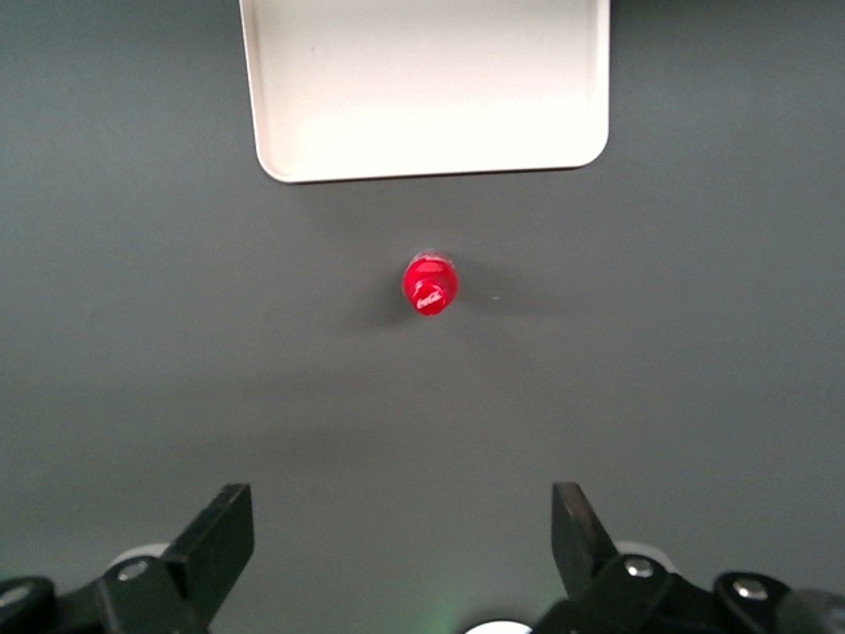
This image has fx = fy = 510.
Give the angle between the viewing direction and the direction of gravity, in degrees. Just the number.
12
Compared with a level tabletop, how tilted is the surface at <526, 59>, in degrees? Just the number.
0
